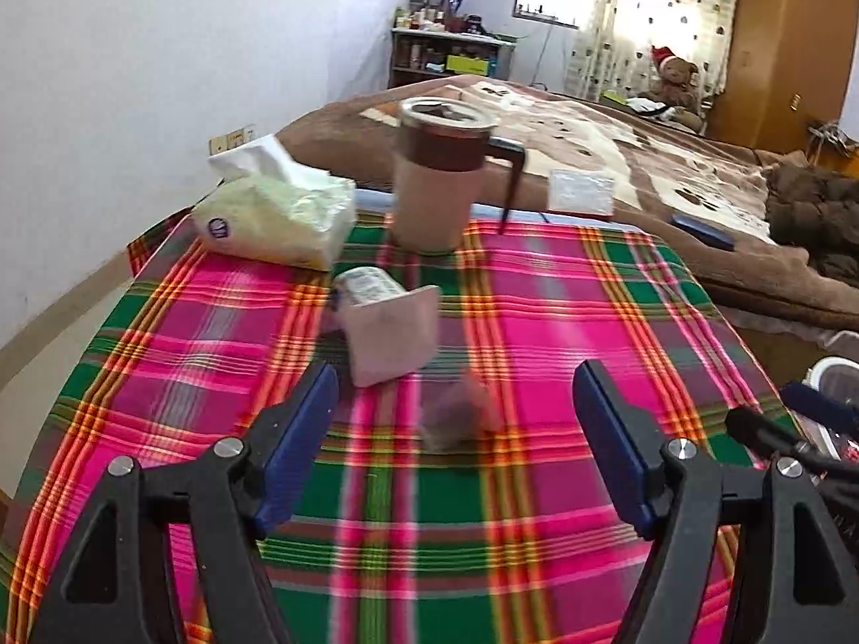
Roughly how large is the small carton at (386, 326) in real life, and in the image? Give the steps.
Physical size ~ 7.0 cm
Edges: (386, 272), (386, 381)
Size in the image = 381 - 272 = 109 px
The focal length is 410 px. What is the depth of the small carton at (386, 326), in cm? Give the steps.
Depth = focal length * physical size / size in the image = 410 * 7.0 / 109 = 26.3 cm
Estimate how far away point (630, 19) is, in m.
2.095
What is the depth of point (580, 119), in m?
1.374
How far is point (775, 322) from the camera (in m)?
0.567
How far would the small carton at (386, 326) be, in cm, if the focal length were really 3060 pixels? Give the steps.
Depth = focal length * physical size / size in the image = 3060 * 7.0 / 109 = 196.5 cm
